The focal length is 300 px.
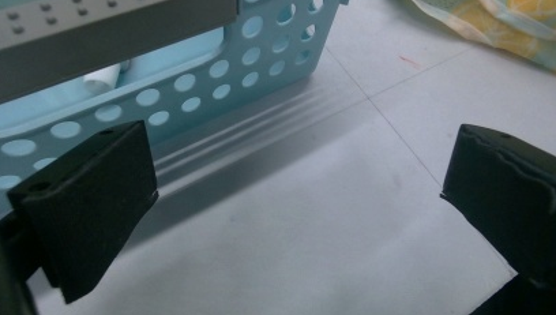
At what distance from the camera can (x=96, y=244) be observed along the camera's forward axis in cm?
6.3

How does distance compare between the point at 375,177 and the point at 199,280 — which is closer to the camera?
the point at 199,280

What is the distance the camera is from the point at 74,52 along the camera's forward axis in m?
0.069

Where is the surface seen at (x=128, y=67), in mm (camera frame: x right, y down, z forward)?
(-81, -49, 160)

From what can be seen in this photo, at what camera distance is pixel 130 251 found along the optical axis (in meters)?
0.123

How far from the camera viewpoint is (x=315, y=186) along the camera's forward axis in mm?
142

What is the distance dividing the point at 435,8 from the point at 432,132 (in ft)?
0.330

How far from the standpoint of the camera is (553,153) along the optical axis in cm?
16.0

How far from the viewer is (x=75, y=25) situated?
0.065m

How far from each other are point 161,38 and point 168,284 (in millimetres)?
93

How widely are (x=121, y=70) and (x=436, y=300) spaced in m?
0.187

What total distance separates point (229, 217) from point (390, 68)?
0.129 metres

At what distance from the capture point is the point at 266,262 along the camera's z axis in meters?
0.125

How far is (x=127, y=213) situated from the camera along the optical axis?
7.3 centimetres

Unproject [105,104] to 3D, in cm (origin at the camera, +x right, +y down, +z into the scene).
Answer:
(-5.9, -1.8, 10.2)

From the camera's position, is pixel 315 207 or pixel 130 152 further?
pixel 315 207

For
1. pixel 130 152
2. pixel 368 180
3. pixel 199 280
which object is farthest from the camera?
pixel 368 180

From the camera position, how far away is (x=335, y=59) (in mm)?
179

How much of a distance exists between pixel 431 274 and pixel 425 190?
0.040 m

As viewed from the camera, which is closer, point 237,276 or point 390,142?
point 237,276

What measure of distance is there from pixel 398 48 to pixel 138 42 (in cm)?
16.3

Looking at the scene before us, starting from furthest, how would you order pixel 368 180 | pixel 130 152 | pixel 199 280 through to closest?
pixel 368 180 → pixel 199 280 → pixel 130 152

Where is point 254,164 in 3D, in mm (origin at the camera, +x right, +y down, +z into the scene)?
(-12, 3, 145)
